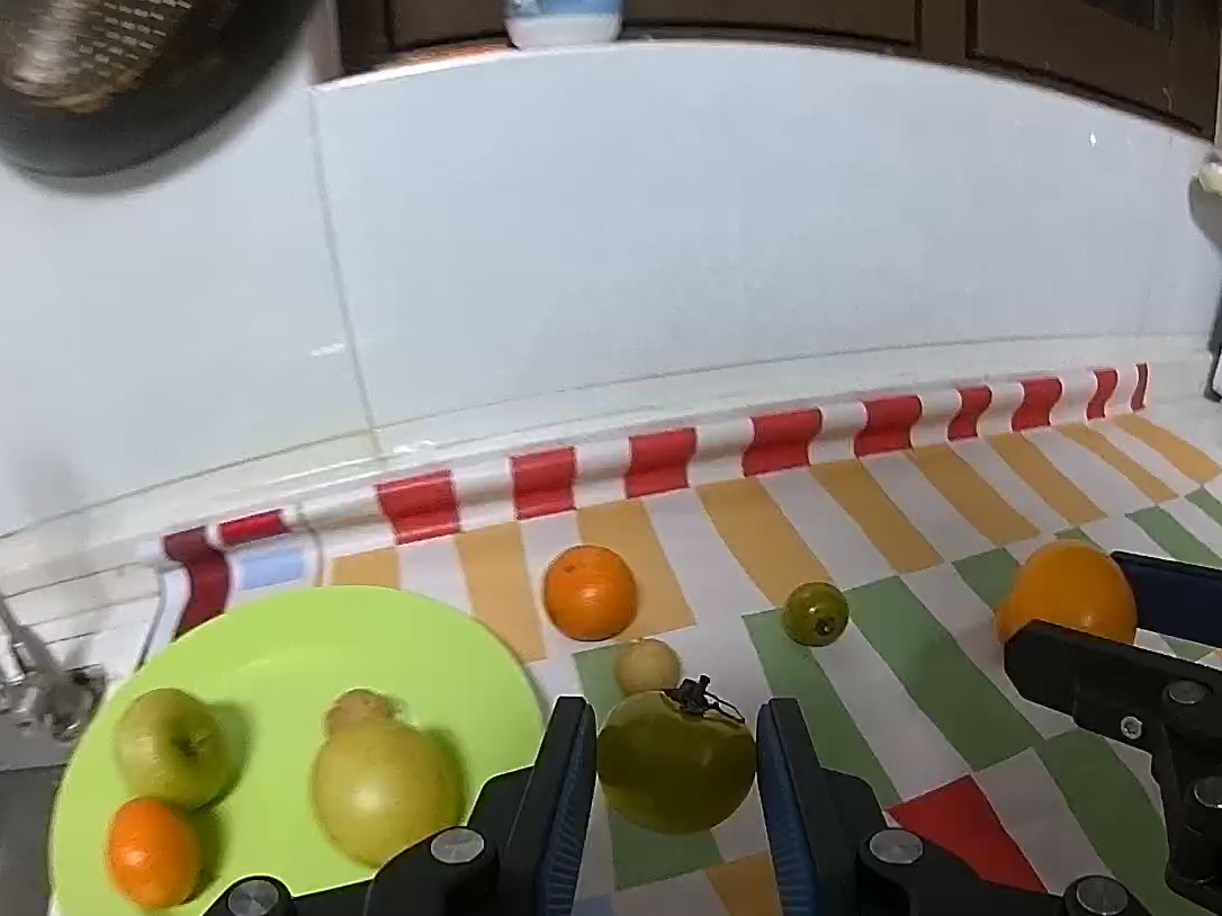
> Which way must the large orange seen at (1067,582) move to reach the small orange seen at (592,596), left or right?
Left
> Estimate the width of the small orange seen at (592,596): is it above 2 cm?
Yes
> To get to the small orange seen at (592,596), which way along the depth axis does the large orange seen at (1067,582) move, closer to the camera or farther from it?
Farther
